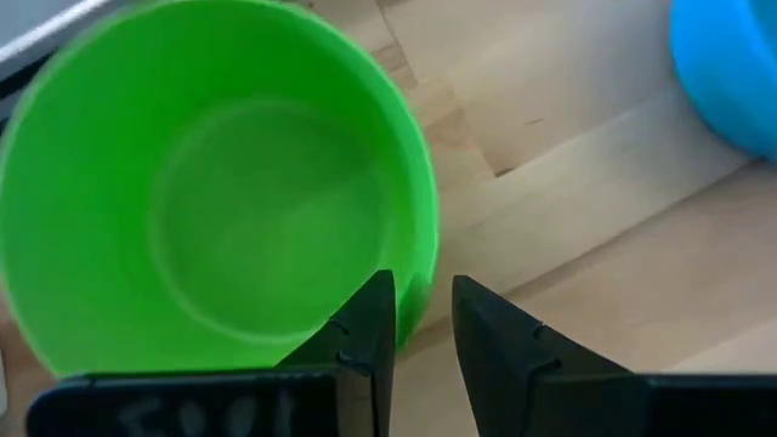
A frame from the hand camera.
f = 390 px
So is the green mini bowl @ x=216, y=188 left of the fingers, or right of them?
From what I can see, left.

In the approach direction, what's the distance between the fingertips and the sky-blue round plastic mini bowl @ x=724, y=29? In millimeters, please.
15 millimeters or so.

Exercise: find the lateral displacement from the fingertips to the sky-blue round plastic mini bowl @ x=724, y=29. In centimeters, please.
7.5 centimeters right, more or less.

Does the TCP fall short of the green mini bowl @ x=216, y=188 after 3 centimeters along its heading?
yes

